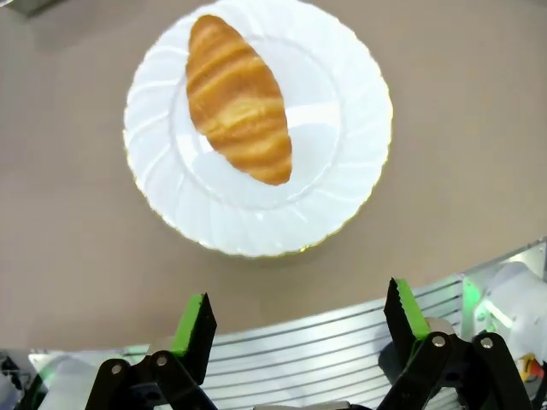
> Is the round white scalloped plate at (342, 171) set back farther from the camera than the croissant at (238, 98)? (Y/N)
Y
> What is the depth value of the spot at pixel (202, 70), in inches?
I'd estimate 8.1 in.
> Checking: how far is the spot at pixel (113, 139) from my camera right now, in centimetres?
The spot at pixel (113, 139) sits about 24.5 cm away.
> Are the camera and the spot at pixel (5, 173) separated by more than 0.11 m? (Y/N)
Y
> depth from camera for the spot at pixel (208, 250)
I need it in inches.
Looks like 10.7 in.
